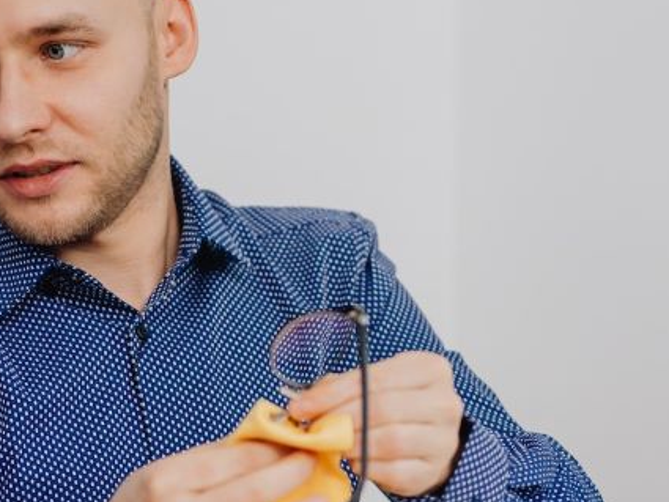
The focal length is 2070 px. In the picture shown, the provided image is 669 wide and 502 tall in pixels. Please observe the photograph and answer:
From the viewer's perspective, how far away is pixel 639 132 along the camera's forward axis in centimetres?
250

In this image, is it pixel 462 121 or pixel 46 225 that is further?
pixel 462 121

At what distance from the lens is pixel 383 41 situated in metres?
2.75

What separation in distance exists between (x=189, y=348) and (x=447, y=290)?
1048 millimetres

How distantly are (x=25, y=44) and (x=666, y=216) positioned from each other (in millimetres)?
1029

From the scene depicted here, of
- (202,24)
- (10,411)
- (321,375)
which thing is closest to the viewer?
(321,375)

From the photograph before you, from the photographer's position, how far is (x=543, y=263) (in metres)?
2.64

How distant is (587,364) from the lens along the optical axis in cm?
257

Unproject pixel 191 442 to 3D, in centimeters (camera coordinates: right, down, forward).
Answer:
(-12, 16, 172)

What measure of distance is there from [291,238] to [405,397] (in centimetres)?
55

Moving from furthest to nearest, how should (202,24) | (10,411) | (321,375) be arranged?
(202,24) → (10,411) → (321,375)

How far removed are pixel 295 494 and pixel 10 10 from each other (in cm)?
58

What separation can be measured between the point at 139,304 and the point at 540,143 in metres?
0.97

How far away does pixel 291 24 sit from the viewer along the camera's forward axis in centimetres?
268

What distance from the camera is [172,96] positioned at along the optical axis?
2.56m

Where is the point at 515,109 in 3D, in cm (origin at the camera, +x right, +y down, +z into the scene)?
(23, -18, 269)

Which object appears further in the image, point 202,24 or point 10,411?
point 202,24

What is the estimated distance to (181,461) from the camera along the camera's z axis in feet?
4.03

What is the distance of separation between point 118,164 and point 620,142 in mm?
969

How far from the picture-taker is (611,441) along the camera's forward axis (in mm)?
2537

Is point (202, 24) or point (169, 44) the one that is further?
point (202, 24)

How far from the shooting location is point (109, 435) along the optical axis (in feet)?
5.56

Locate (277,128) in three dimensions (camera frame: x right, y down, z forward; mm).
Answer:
(-73, -156, 2655)
